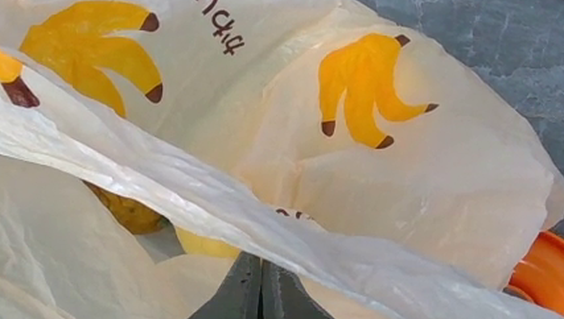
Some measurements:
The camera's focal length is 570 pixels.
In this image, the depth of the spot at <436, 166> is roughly 21.0 centimetres.
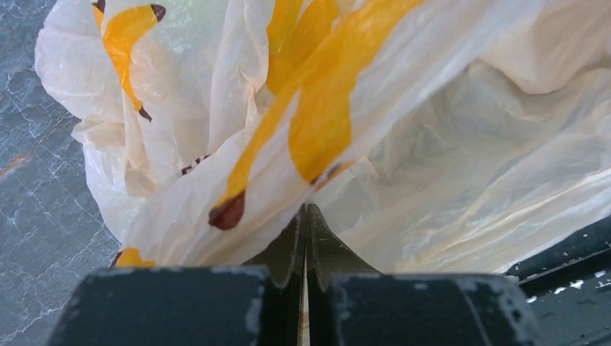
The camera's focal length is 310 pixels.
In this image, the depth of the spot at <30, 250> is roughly 19.3 centimetres.
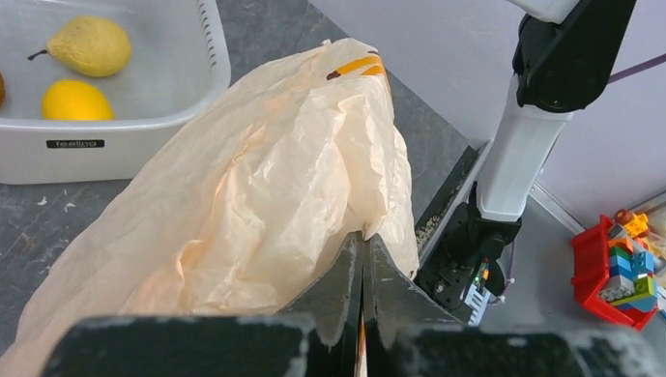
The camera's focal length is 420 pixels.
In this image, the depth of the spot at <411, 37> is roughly 81.1 centimetres.
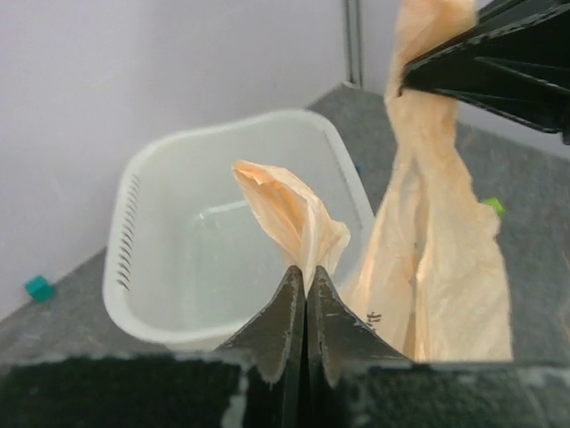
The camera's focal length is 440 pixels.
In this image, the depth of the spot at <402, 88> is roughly 22.3 centimetres.
